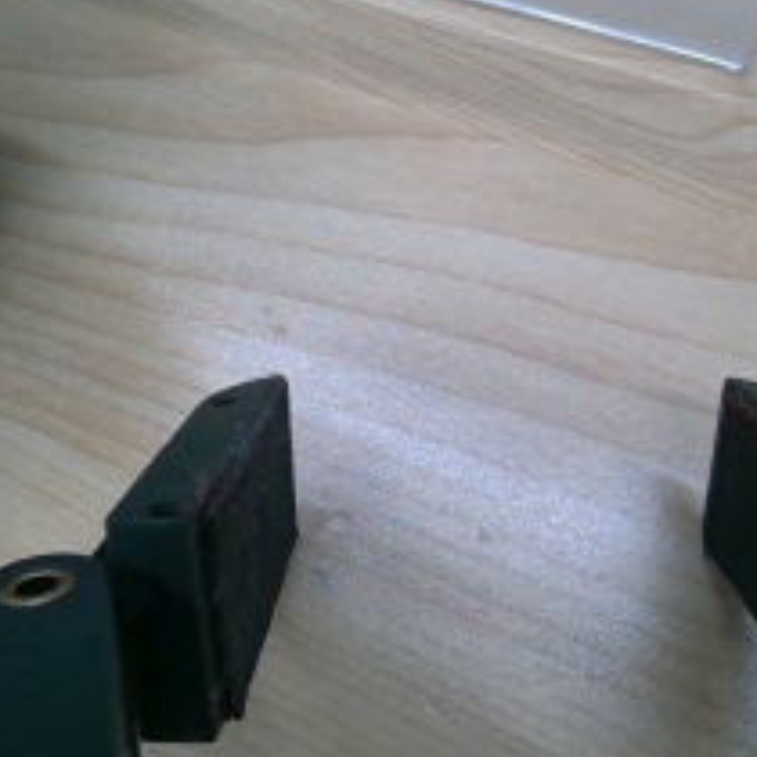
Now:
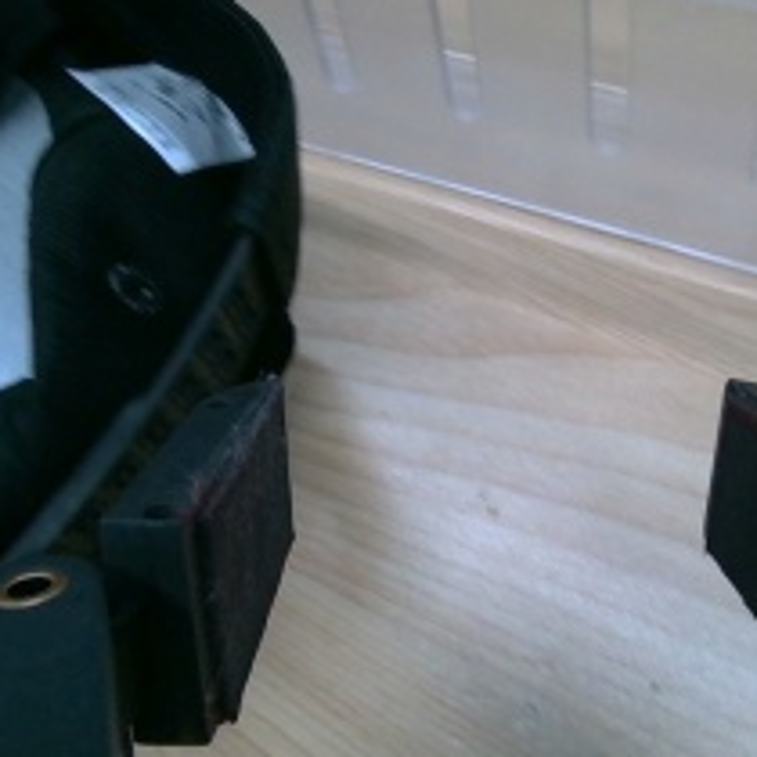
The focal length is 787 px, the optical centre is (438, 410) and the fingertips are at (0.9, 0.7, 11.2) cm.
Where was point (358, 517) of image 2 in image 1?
[96, 343]
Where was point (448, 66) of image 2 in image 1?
out of view
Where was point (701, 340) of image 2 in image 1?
[554, 118]
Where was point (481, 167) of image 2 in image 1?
out of view
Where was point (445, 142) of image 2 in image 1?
out of view
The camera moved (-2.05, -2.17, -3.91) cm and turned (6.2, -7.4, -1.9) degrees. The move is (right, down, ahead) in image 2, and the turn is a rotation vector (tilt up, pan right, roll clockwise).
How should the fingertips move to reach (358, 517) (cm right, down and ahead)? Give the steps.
In image 1: (96, 343)
Lens distortion: small
Corrected for the turn = (96, 343) rotated by (-6.2, 7.4, 1.9) degrees = (213, 420)
Shift in x = 213 - 358 = -145 px
Pixels from centre = 213 - 438 = -225 px
Depth = (focal length * move right - pixels from centre * move ahead) / shift = (787 * (-2.05) - (-225) * (-3.91)) / (-145) = (-1613.35 - 879.75) / (-145) = -2493.1 / (-145) = 17.2 cm
Right of the camera = (x - centre x) * depth / focal length = (358 - 438) * 17.2 / 787 = -1.7 cm
Down from the camera = (y - centre y) * depth / focal length = (517 - 410) * 17.2 / 787 = 2.3 cm
Offset = (right, down, depth) - fingertips = (-1.7, 2.3, 17.2) - (0.9, 0.7, 11.2) = (-2.6, 1.6, 6.0) cm
Between the fingers? no
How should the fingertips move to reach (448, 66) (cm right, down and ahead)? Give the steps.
In image 1: out of view, so can't triangulate
Estimated depth: about 19.5 cm
Right of the camera = (x - centre x) * depth / focal length = (448 - 438) * 19.5 / 787 = 0.2 cm
Down from the camera = (y - centre y) * depth / focal length = (66 - 410) * 19.5 / 787 = -8.5 cm
Offset = (right, down, depth) - fingertips = (0.2, -8.5, 19.5) - (0.9, 0.7, 11.2) = (-0.7, -9.2, 8.3) cm
Between the fingers? no
